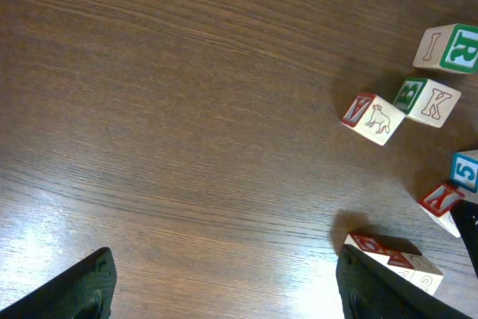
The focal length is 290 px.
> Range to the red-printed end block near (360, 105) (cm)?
about 23.2 centimetres
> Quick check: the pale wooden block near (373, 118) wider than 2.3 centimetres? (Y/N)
Y
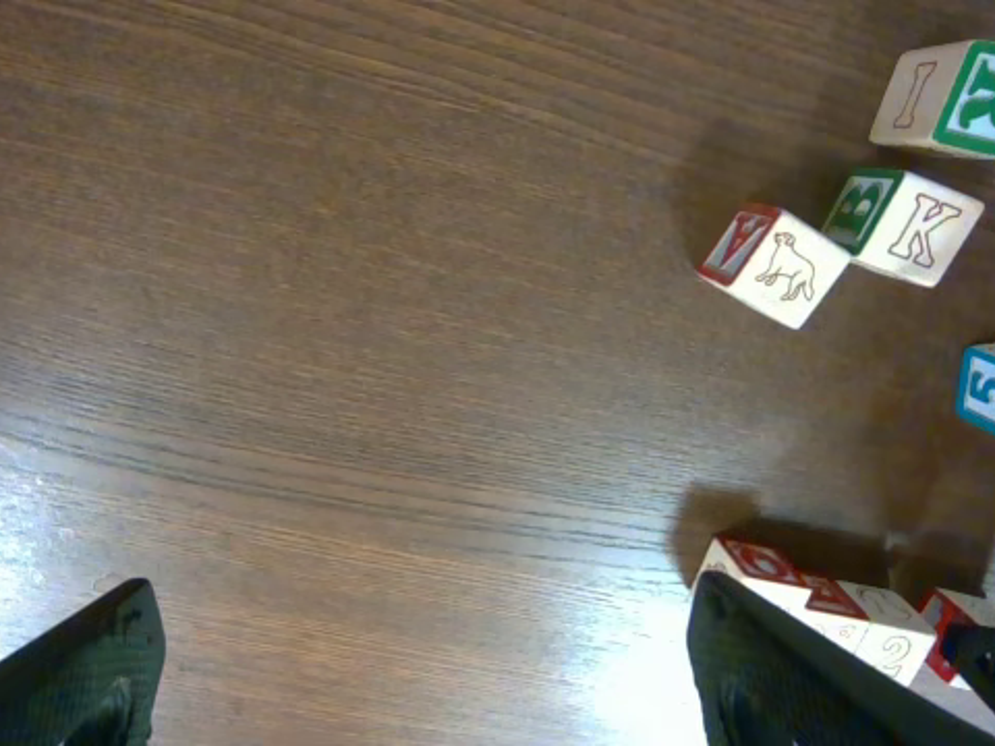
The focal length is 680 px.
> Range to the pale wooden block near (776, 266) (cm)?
about 22.0 centimetres
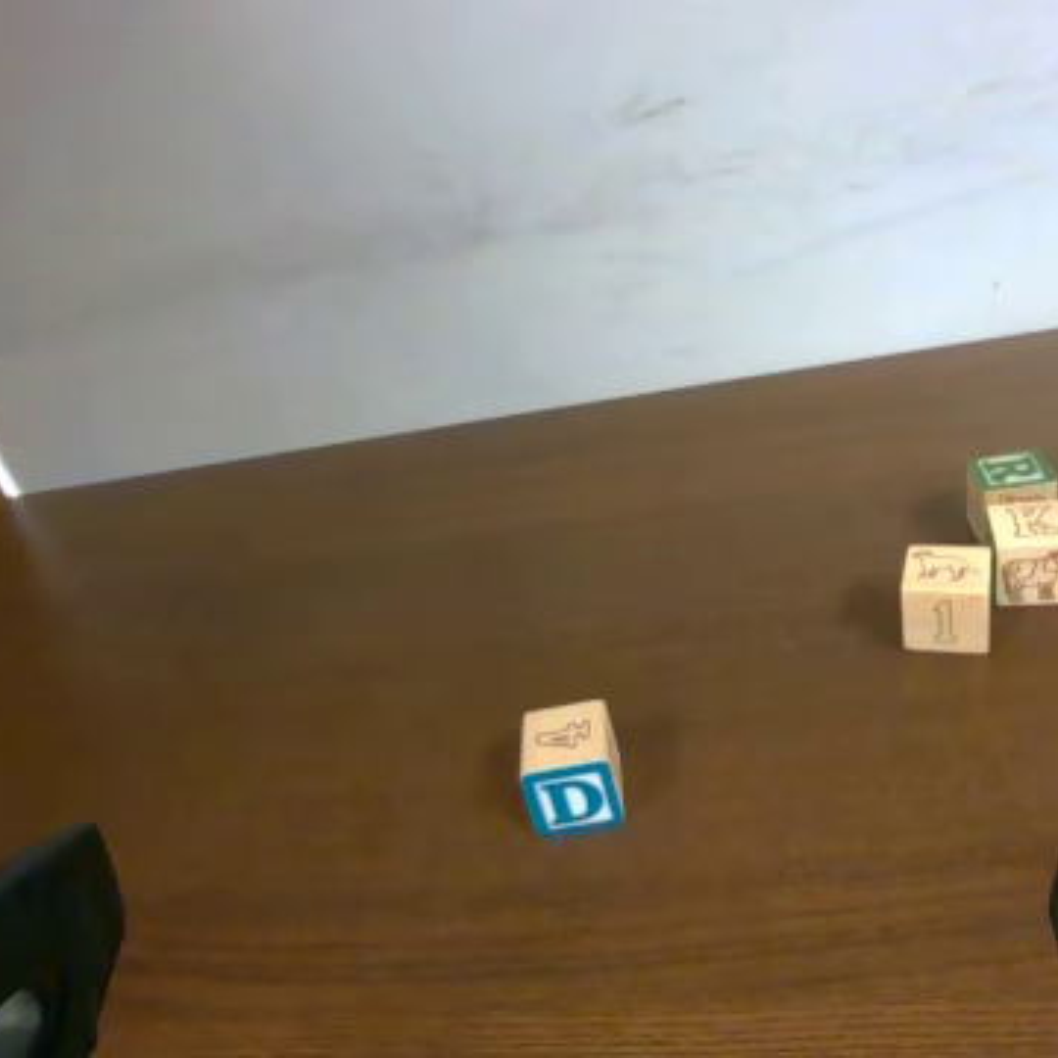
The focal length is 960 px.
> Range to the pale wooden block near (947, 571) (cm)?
about 35.0 centimetres
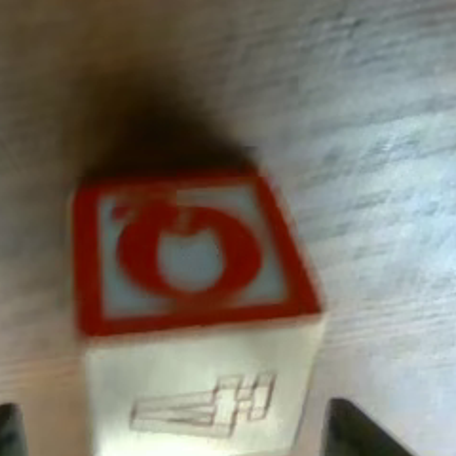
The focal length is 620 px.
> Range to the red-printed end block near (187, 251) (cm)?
about 7.7 centimetres
